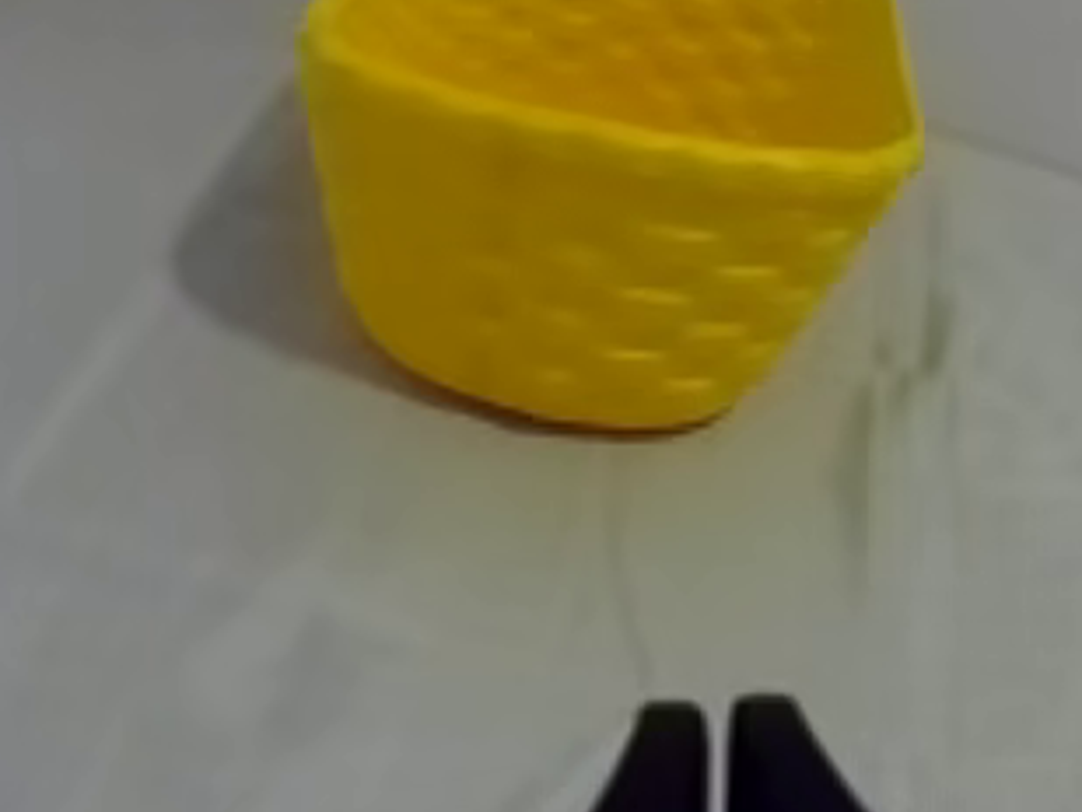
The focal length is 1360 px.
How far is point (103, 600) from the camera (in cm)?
35.1
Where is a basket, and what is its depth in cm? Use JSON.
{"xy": [541, 239], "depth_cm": 38.0}
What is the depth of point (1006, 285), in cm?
58.8
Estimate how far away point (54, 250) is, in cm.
45.8
